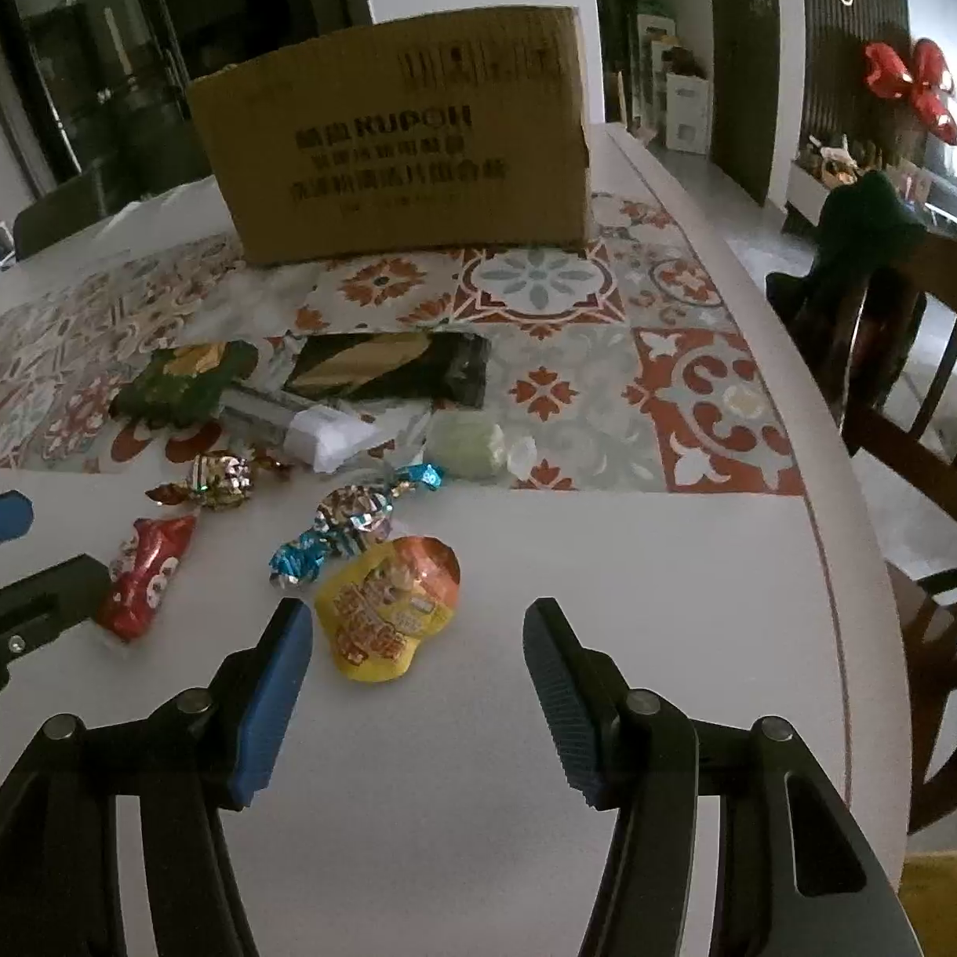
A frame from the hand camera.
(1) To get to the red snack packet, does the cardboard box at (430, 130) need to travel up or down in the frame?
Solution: down
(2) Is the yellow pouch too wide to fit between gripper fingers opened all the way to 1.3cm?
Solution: yes
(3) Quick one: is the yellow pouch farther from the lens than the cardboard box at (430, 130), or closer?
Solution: closer
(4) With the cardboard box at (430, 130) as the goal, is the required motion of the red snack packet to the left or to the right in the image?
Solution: right
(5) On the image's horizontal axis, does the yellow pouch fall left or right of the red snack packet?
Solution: right
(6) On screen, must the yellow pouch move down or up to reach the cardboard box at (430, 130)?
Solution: up
